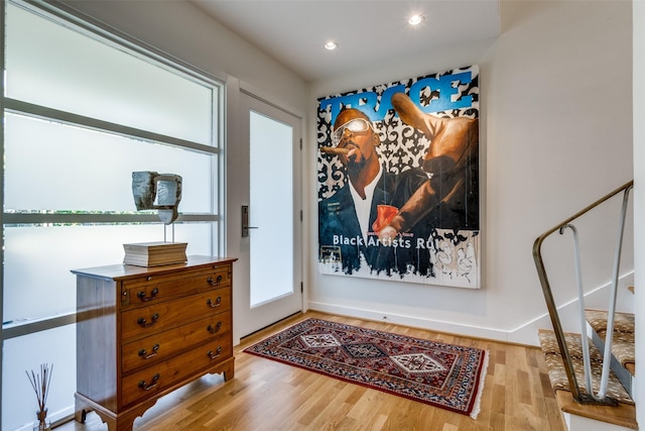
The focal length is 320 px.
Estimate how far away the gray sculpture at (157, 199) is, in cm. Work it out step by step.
Edges: (164, 173), (164, 224)
True size ~ 30.4 cm
Size in pixels = 224 - 173 = 51 px
Depth = focal length * true size / size in pixels = 320 * 30.4 / 51 = 190.7 cm
